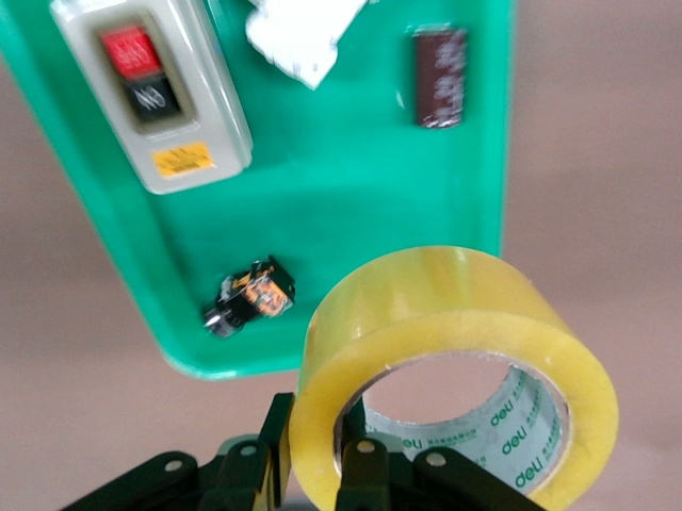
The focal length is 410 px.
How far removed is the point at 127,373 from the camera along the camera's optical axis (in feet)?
1.226

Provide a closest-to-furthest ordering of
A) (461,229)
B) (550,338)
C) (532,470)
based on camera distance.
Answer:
(550,338) < (532,470) < (461,229)

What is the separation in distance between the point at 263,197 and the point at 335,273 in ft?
0.266

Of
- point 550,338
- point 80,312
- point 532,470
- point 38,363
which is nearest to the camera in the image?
point 550,338

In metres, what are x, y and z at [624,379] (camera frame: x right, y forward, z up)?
(0.275, 0.402, -0.117)

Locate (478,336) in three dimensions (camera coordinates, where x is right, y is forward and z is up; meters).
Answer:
(0.039, 0.120, -0.022)

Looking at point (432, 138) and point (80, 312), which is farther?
point (80, 312)

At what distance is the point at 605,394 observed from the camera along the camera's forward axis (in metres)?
0.127

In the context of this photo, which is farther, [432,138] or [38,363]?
[38,363]

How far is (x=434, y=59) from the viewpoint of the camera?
0.224 metres

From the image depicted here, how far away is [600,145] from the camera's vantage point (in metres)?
0.272

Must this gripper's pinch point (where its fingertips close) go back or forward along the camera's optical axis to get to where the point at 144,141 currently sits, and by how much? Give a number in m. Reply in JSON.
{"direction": "forward", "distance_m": 0.049}

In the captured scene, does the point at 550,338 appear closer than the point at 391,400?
Yes

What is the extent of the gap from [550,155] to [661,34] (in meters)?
0.084

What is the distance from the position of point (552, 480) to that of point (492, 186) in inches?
6.81

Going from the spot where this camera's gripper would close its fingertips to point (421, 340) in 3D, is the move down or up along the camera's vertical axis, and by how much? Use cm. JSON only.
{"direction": "up", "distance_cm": 3.9}

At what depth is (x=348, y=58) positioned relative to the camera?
23.9 cm

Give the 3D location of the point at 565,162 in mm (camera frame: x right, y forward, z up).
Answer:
(150, 278, 66)

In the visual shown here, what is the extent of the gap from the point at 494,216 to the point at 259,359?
21.6 centimetres

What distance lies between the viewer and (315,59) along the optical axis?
0.209 metres

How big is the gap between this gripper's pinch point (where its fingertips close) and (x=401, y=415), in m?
0.282

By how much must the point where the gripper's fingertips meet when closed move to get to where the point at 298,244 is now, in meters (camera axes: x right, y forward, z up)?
(-0.023, 0.143, 0.074)

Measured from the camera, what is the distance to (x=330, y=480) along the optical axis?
143 millimetres

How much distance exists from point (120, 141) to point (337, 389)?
176 millimetres

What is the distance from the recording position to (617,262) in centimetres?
32.5

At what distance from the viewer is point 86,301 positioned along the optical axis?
32.8 centimetres

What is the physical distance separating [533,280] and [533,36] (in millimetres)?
180
